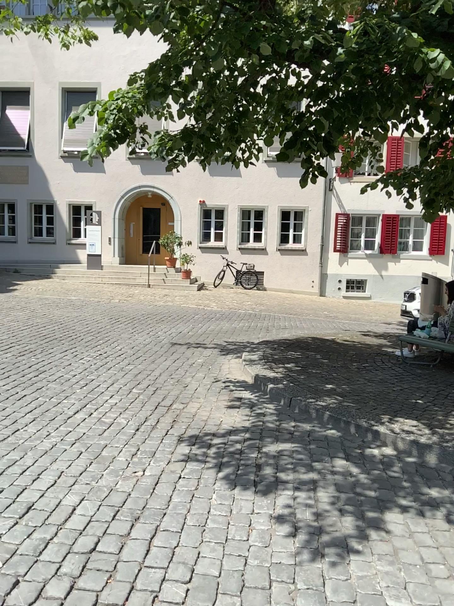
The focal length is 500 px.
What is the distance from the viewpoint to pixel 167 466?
11.1 ft

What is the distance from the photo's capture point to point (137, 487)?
308 cm

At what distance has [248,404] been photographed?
4.69 m

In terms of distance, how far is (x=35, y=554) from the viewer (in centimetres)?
238

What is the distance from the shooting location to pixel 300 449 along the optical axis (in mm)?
3742

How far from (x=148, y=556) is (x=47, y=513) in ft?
2.23

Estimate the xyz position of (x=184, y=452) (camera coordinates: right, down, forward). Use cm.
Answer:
(-31, 108, 363)

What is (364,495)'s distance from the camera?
10.1ft

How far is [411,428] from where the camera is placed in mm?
4109

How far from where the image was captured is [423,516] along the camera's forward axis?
2.87m

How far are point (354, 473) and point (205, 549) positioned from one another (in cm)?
131

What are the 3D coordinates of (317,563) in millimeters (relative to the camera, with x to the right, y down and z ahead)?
(425, 1253, 2414)

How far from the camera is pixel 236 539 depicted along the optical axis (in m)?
2.57

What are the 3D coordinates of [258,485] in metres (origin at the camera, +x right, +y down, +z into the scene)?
(0.19, 1.15, 3.16)
